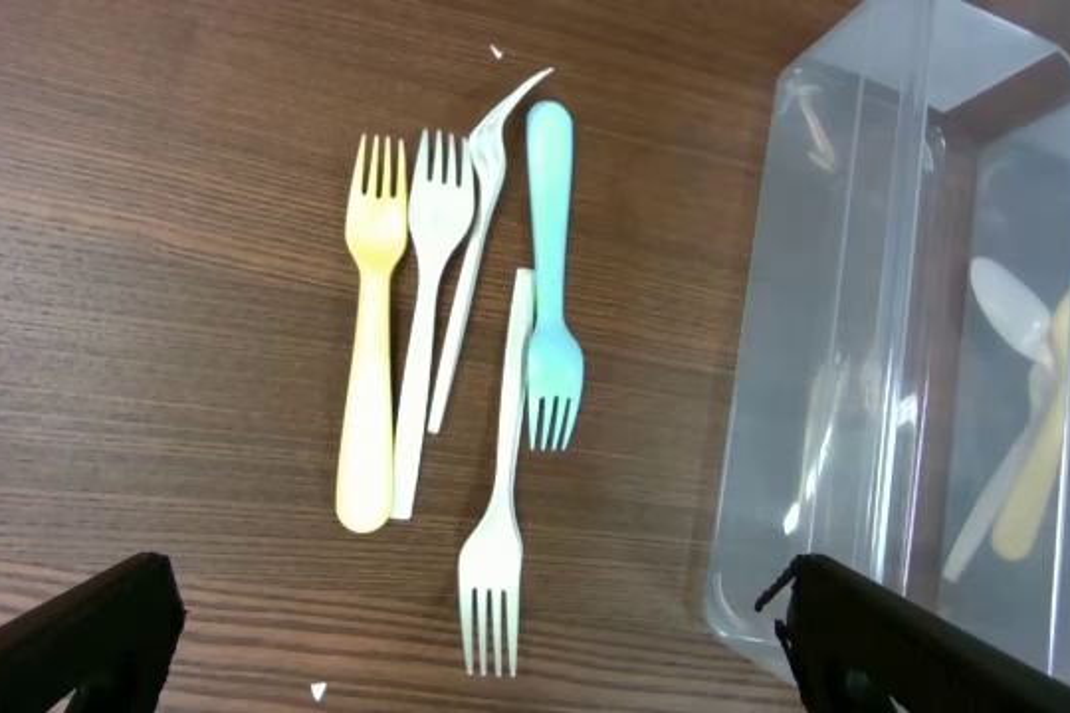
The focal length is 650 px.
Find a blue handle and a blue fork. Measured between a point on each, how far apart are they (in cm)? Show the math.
Blue handle: pixel (549, 127), depth ≈ 29.2 cm
Blue fork: pixel (553, 365), depth ≈ 27.4 cm
Gap in the image plane ≈ 10.8 cm
Depth gap = 29.2 - 27.4 = 1.8 cm
Total distance = √(gap in the image plane² + depth gap²) = √(10.8² + 1.8²) = 10.9 cm
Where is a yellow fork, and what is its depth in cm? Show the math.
Position in the image: (377, 199)
Edges: (365, 532), (380, 150)
Size in the image = √((380 - 365)² + (532 - 150)²) = 382 px
True size ≈ 16.0 cm
Distance from the camera = focal length × true size / size in the image = 650 × 16.0 / 382 = 27.2 cm
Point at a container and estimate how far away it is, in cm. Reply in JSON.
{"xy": [942, 167], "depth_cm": 35.7}
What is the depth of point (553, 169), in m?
0.291
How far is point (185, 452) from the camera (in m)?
0.243
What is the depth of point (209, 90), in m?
0.262
